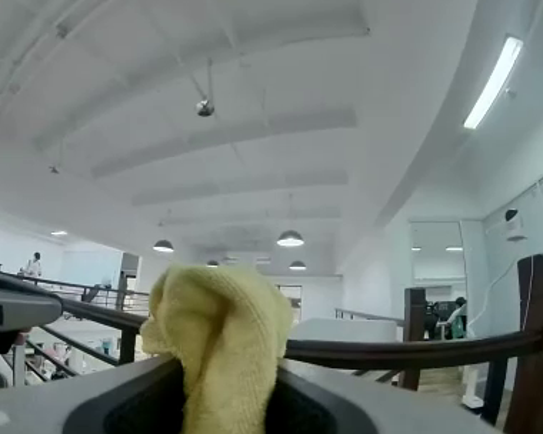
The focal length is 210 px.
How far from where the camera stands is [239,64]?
235.1 centimetres

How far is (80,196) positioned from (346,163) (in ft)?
19.665

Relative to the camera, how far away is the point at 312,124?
3.280m

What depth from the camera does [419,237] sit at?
3.136 meters

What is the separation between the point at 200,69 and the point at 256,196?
2.876m

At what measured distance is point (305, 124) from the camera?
3289 millimetres

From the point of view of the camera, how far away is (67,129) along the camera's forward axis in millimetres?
2690

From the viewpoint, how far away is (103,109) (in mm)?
2571

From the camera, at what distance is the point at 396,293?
107.55 inches

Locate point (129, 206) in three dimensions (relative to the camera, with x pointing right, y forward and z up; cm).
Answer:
(-366.2, 492.6, 38.5)

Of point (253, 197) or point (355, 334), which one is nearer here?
point (355, 334)

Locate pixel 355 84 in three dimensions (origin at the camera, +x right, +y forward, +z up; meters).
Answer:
(1.110, 2.655, 1.705)

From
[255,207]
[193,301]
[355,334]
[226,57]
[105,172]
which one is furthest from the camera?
[255,207]

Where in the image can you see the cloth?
(222,347)

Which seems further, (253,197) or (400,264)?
(253,197)

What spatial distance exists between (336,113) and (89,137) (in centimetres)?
410.9

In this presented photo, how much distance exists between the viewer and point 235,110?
9.942ft

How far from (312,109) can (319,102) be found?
0.498 ft
